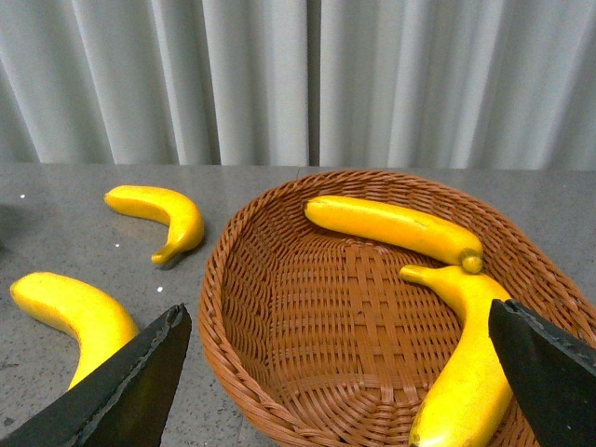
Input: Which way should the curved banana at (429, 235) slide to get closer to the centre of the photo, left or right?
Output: left
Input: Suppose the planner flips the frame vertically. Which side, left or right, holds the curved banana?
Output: right
